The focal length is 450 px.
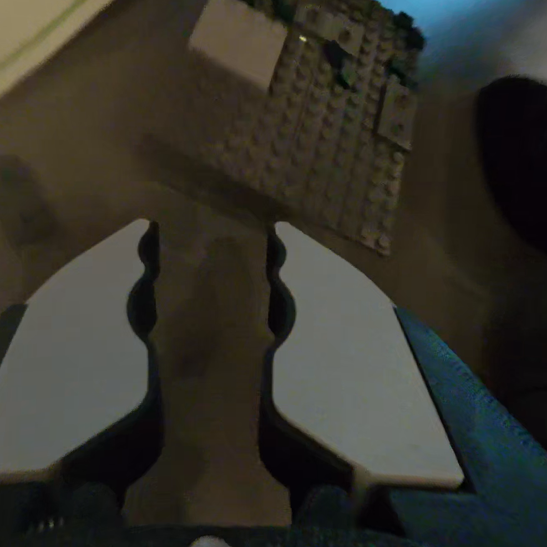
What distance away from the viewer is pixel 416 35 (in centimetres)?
21.4

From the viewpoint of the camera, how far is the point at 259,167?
6.16 inches

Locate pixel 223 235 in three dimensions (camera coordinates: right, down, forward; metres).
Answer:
(-0.023, -0.017, 0.193)

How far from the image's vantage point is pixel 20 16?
6.61 inches

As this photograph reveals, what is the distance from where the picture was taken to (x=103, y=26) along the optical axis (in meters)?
0.195

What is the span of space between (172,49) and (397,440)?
20.5 centimetres

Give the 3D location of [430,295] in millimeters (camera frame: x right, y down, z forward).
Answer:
(78, 10, 241)

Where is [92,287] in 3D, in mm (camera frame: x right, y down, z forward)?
(-40, 3, 93)

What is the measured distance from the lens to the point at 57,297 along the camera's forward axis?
9.0 cm

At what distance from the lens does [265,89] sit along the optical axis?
16.4 centimetres

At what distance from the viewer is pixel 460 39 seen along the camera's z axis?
32.9 cm

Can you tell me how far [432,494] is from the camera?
65 millimetres

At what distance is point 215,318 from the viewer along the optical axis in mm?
181
